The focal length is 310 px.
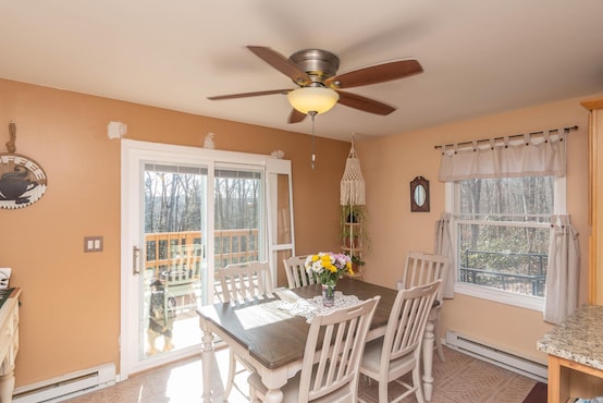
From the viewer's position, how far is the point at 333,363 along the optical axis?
5.21 feet

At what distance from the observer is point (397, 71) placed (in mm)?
1465

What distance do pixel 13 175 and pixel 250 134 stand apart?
6.58 feet

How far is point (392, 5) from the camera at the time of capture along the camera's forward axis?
4.72 ft

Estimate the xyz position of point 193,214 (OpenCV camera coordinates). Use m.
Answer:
(-1.07, 0.13, 3.16)

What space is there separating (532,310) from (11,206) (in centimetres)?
432

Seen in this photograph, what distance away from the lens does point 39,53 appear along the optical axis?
198 centimetres

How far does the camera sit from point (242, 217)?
3480mm

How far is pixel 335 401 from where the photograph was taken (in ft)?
5.48

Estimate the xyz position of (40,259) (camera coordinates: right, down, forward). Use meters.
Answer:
(-1.97, 0.44, 2.44)

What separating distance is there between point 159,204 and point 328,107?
2008 mm

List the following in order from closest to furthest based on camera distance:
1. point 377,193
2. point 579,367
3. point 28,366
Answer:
point 579,367
point 28,366
point 377,193

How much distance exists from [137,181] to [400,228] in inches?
115

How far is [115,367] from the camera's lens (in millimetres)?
2679

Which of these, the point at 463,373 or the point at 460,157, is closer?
the point at 463,373

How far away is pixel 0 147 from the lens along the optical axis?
2.34 m

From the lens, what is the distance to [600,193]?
174 cm

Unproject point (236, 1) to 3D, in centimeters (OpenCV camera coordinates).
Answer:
(-29, -90, 144)

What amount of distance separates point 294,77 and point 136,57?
1.07 metres

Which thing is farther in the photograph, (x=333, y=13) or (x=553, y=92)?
(x=553, y=92)

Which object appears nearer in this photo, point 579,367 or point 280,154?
point 579,367

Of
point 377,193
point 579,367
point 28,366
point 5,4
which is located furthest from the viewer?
point 377,193

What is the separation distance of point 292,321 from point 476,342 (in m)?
2.16
